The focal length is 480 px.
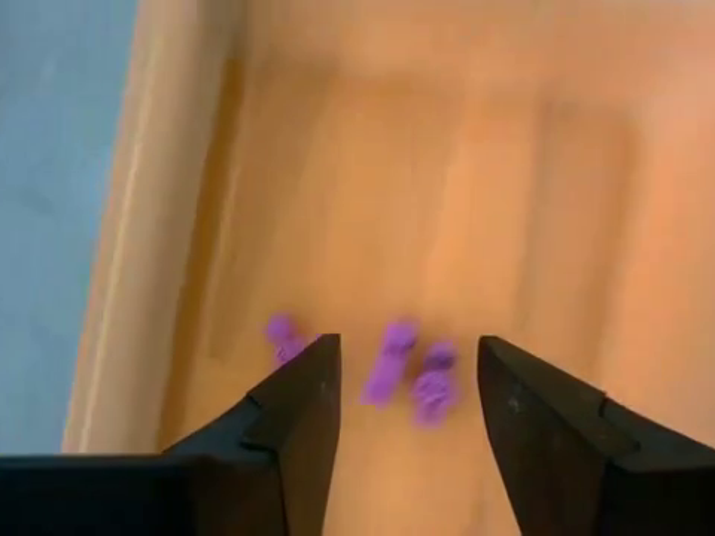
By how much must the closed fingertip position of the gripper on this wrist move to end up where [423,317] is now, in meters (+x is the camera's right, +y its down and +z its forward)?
(0.015, 0.001, 0.091)

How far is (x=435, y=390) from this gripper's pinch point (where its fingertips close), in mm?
88

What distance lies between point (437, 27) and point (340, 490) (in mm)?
200

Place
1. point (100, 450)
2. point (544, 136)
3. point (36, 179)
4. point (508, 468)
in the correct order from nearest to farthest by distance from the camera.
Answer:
point (508, 468)
point (100, 450)
point (544, 136)
point (36, 179)

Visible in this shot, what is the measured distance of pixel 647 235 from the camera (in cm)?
19.1

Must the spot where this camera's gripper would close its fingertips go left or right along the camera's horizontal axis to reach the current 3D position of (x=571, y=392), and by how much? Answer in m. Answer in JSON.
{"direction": "right", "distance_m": 0.022}

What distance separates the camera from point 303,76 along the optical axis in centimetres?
20.7

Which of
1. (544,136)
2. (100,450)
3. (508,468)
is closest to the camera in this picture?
(508,468)

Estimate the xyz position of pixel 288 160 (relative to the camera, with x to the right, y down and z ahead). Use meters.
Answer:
(-0.029, -0.046, 0.207)

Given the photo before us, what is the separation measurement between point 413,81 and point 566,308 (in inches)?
4.47

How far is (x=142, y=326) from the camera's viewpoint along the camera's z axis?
0.612 feet

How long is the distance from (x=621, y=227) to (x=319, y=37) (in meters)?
0.149

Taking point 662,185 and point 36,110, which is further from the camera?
point 36,110

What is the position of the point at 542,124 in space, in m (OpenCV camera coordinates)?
(0.076, -0.059, 0.196)

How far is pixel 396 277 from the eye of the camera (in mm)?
202

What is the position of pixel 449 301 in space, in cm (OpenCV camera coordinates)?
(3.8, 1.4, 19.9)

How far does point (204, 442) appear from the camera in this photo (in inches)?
2.40

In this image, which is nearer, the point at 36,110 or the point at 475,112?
the point at 475,112

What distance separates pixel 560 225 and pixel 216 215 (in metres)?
0.144

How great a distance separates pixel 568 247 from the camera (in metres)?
0.194

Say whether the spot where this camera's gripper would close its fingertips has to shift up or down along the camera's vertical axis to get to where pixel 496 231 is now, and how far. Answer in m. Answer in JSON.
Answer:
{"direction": "up", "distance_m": 0.035}

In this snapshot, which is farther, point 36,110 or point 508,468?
point 36,110

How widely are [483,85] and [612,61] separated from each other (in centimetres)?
5.3

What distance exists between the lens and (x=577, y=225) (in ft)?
0.636

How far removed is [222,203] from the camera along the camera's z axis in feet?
0.686

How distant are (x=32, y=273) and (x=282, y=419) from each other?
8.21 inches

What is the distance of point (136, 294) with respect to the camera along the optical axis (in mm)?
177
